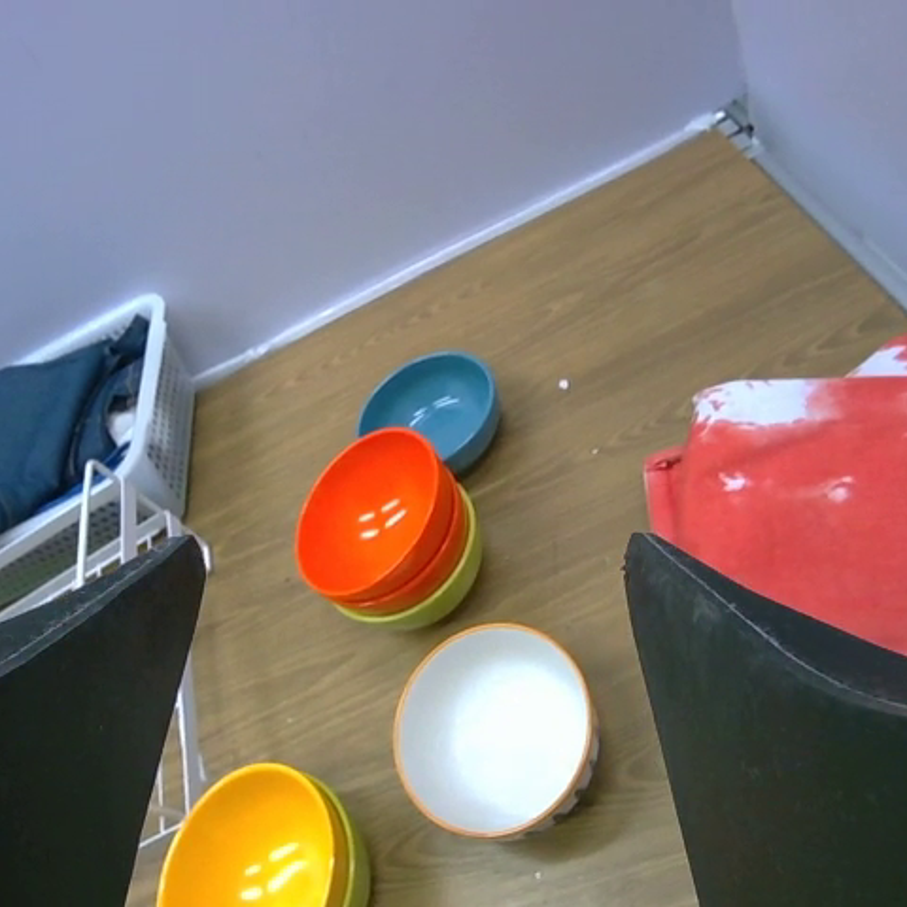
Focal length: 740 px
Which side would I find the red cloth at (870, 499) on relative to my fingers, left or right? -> Right
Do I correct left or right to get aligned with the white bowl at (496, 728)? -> Right
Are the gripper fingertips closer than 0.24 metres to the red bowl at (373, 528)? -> No
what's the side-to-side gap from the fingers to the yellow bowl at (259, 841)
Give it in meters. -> Left: 0.097 metres
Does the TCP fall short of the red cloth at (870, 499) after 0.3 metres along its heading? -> No
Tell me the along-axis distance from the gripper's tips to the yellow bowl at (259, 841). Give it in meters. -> 0.023 metres
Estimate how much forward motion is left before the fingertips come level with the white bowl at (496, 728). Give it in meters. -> 0.077 metres
